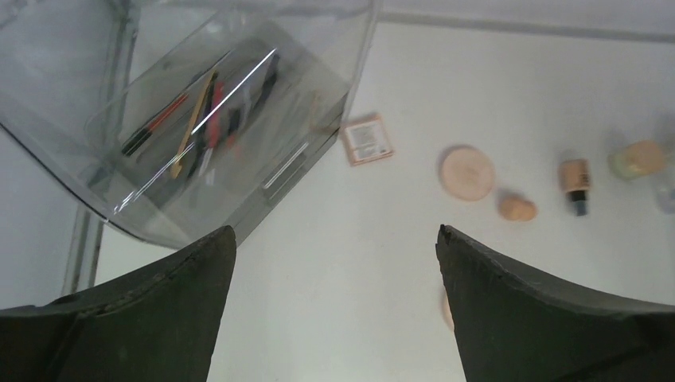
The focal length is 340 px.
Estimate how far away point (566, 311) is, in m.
0.064
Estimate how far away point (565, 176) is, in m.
0.562
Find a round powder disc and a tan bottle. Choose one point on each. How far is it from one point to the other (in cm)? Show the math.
Round powder disc: at (467, 171), depth ≈ 55.3 cm
Tan bottle: at (575, 175), depth ≈ 54.9 cm
Difference across the image ≈ 17.4 cm
Depth difference = 55.3 - 54.9 = 0.4 cm
Total distance = sqrt(difference across the image^2 + depth difference^2) = sqrt(17.4^2 + 0.4^2) = 17.4 cm
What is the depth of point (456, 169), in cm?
55.2
